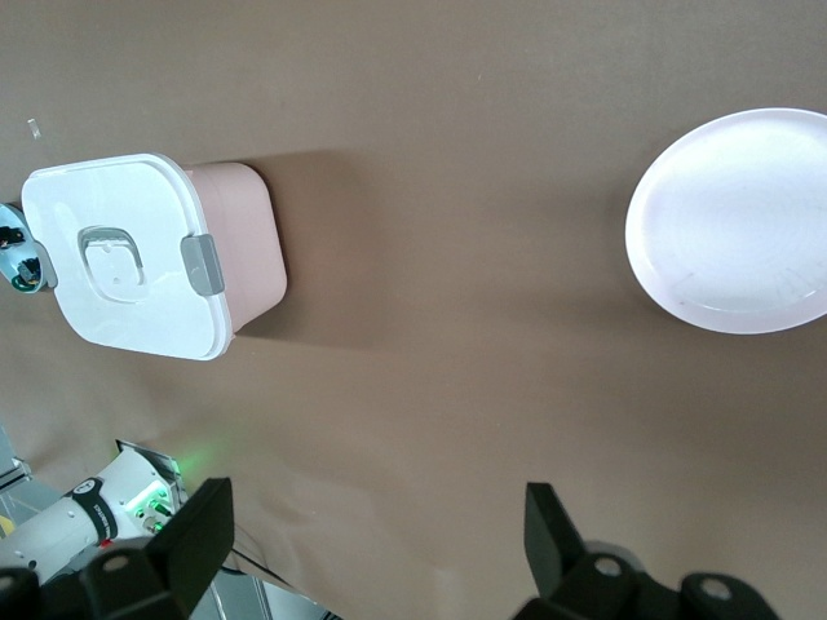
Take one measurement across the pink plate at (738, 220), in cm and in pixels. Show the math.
True size: about 18.2 cm
Opposite edges: (726, 115), (726, 332)
Size in the image = 332 - 115 = 217 px
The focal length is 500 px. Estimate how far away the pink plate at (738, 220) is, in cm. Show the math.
Depth = focal length * true size / size in the image = 500 * 18.2 / 217 = 41.9 cm
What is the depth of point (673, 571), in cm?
56.4
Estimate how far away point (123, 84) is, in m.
0.703
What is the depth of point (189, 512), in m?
0.127
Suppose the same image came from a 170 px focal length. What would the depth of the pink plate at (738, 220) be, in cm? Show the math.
Depth = focal length * true size / size in the image = 170 * 18.2 / 217 = 14.3 cm
